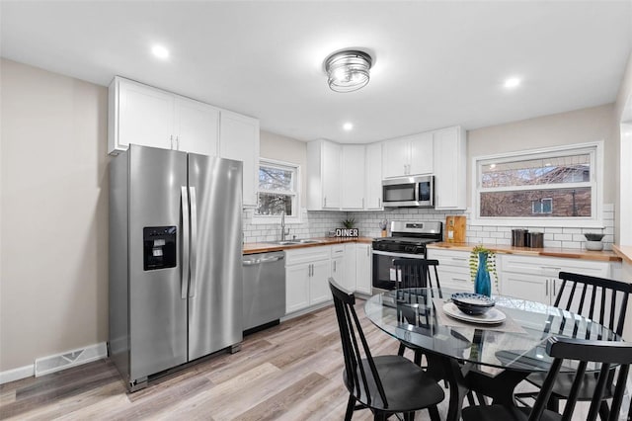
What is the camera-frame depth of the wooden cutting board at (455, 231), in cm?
409.0
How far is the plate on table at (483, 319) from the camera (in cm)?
164.3
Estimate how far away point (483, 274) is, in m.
1.820
